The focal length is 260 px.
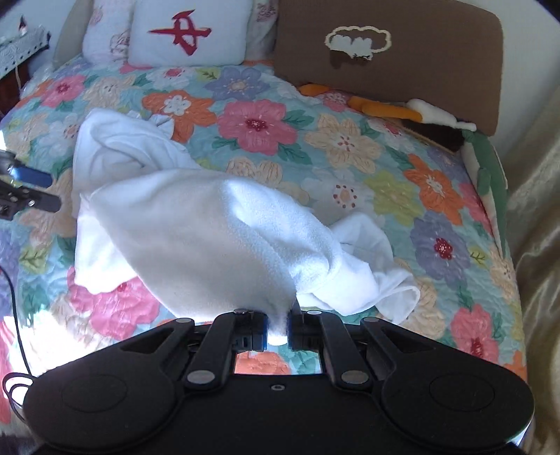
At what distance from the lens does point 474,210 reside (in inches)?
19.40

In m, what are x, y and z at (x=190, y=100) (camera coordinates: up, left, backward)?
(0.296, 0.180, -0.462)

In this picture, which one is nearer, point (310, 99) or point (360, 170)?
point (360, 170)

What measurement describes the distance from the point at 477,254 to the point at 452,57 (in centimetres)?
47.6

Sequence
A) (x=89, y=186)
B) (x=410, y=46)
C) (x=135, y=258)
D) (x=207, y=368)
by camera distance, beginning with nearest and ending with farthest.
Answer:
(x=207, y=368) < (x=135, y=258) < (x=89, y=186) < (x=410, y=46)

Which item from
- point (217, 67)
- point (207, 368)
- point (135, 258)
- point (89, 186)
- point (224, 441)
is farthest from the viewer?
point (217, 67)

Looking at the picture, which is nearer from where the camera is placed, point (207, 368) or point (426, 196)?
point (207, 368)

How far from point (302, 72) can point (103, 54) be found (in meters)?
0.608

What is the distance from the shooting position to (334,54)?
481 mm

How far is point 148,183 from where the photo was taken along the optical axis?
0.585 feet

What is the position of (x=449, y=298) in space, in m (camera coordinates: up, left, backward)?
(-0.093, -0.294, -0.371)

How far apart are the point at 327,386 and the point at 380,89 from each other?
669mm

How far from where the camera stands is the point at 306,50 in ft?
1.626

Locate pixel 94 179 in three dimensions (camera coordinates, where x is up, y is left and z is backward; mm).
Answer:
(92, 261, -299)

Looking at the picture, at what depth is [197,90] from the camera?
50.3cm

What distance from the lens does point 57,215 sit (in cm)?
29.5

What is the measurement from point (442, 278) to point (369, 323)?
0.396m

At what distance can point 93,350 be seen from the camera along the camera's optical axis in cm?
22.6

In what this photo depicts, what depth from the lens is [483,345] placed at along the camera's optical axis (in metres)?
0.337

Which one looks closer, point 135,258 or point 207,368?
point 207,368

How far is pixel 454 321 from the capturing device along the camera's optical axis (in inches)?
13.76

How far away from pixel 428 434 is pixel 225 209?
13.4cm

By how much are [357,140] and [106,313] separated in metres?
0.551
